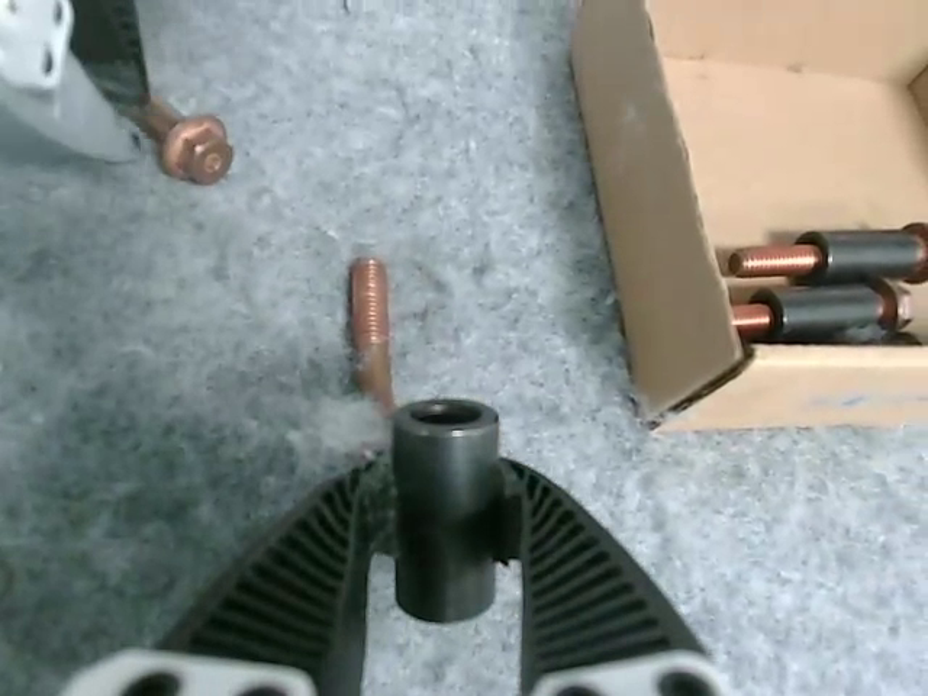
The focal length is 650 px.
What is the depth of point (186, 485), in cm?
14.9
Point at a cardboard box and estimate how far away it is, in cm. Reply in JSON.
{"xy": [748, 122], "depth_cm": 23.6}
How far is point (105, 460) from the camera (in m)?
0.148
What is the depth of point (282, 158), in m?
0.191
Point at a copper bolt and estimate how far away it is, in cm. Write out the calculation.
Location: (197, 152)
Edge pixels: (143, 131), (232, 158)
Apparent size = √((232 − 143)² + (158 − 131)²) = 93 px
Actual size ≈ 2.5 cm
Depth = focal length × actual size ÷ apparent size = 650 × 2.5 ÷ 93 = 17.5 cm
